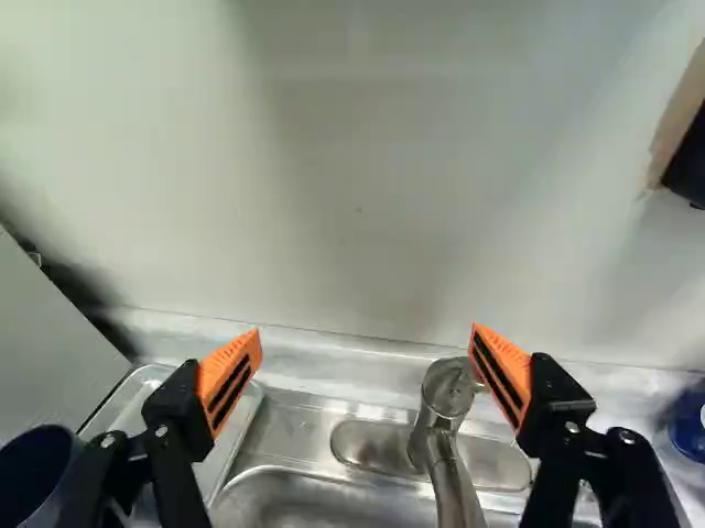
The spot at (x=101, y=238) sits 35.4 cm from the camera.
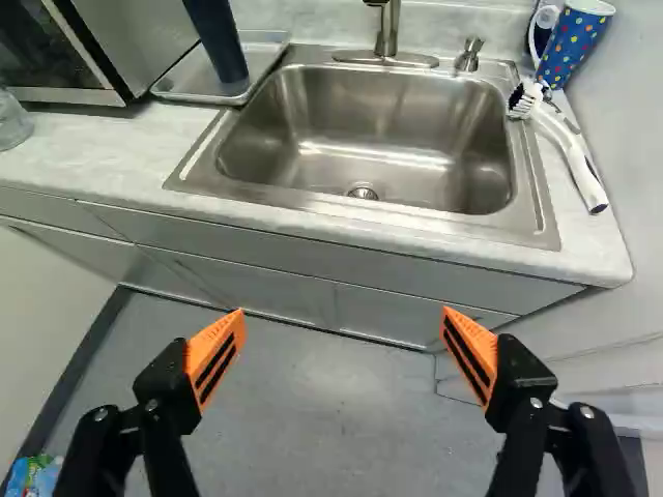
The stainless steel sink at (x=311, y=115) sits 70.9 cm from the camera.
